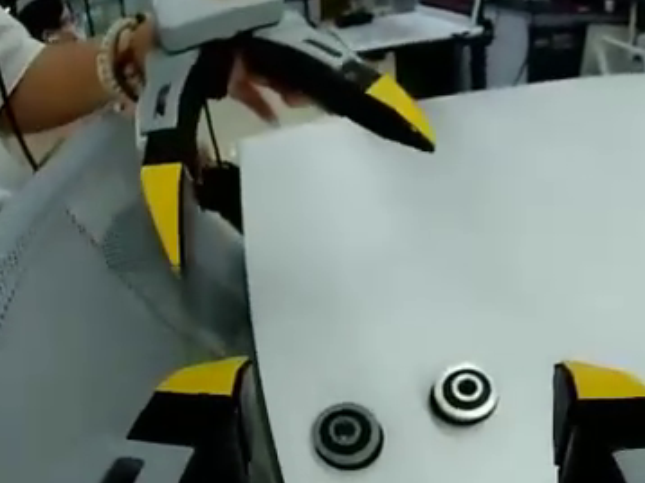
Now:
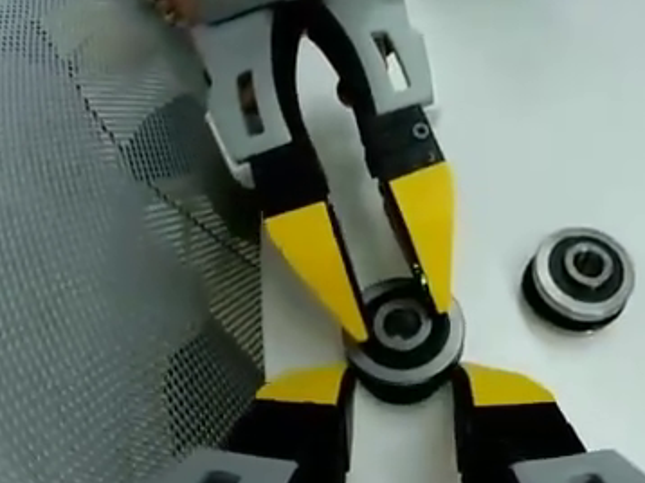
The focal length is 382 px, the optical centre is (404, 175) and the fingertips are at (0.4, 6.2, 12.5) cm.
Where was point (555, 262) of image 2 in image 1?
[446, 387]
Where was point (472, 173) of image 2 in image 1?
[390, 294]
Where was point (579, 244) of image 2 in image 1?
[462, 375]
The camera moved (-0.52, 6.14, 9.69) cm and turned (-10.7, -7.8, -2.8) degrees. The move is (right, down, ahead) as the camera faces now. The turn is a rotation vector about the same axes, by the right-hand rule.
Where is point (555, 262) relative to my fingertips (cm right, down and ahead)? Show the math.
In image 1: (446, 387)
Lens distortion: too large to triangulate
Depth by eye ~ 13.4 cm
Right of the camera ~ 5.7 cm
Down from the camera ~ 3.3 cm
Offset = (right, down, depth) - fingertips = (5.7, 3.3, 13.4) - (0.4, 6.2, 12.5) = (5.3, -2.9, 0.9) cm
Between the fingers? no
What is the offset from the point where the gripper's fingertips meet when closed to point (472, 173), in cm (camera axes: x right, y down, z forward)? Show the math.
In image 1: (390, 294)
Lens distortion: too large to triangulate
Depth by eye ~ 20.1 cm
Right of the camera = (x - centre x) * depth / focal length = (472 - 404) * 20.1 / 382 = 3.6 cm
Down from the camera = (y - centre y) * depth / focal length = (173 - 175) * 20.1 / 382 = -0.1 cm
Offset = (right, down, depth) - fingertips = (3.6, -0.1, 20.1) - (0.4, 6.2, 12.5) = (3.2, -6.3, 7.6) cm
Between the fingers? no
